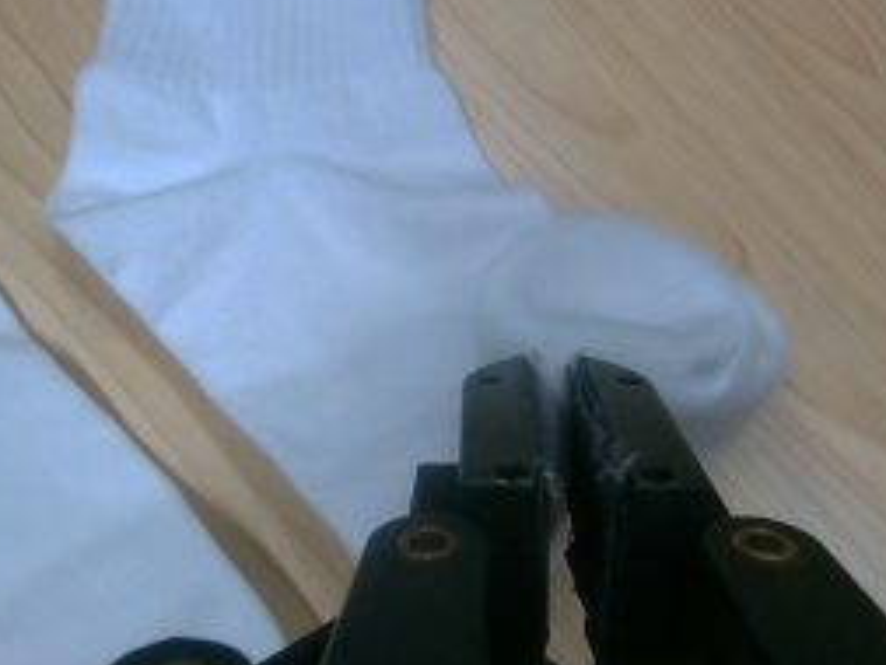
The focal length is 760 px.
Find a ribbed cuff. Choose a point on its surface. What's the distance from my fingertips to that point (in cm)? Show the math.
Where the fingertips would meet: at (535, 435), depth ≈ 11.2 cm
Ribbed cuff: at (222, 33), depth ≈ 17.2 cm
Forward = object depth − fingertip depth = 17.2 − 11.2 = 6.0 cm
Right of the fingertips ≈ -6.6 cm
Down from the fingertips ≈ -8.8 cm
Total distance = √(forward² + right² + down²) = √(6.0² + (-6.6)² + (-8.8)²) = 12.5 cm
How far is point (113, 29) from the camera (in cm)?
17.0
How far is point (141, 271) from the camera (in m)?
0.16
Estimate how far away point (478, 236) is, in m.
0.17
